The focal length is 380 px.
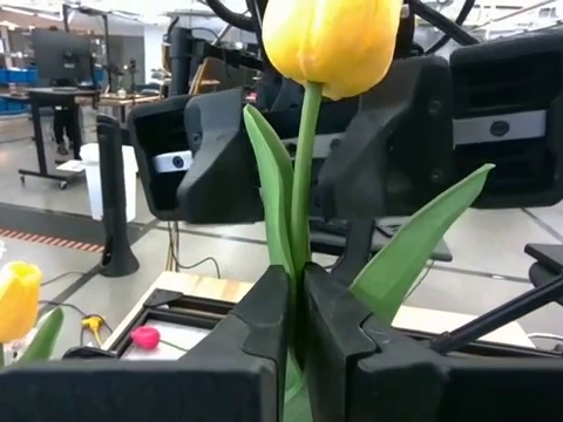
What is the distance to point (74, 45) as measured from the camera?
415.3 cm

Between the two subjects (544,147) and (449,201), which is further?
(544,147)

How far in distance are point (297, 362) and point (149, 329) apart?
23.92 inches

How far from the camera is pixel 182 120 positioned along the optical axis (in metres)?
0.174

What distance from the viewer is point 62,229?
9.927 feet

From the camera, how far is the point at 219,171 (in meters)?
0.140

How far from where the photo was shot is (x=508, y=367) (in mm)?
36

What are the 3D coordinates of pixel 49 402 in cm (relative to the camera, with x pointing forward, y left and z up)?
(3.4, 2.2, -1.8)

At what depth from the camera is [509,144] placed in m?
0.151

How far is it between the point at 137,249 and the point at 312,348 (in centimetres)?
298.6

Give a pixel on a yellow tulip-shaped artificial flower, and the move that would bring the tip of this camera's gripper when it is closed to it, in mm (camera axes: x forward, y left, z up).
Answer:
[331, 41], offset (-13, -10, 63)

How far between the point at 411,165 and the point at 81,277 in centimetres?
264.6

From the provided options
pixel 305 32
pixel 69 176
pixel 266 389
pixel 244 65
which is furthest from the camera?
pixel 69 176

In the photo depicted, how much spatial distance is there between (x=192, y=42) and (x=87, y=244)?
2.326m

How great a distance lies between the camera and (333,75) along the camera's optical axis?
10.2 cm

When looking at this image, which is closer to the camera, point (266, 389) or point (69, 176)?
point (266, 389)

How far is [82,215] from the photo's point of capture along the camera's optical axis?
333.0 cm

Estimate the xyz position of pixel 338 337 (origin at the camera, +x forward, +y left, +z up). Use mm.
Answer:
(66, -10, -22)
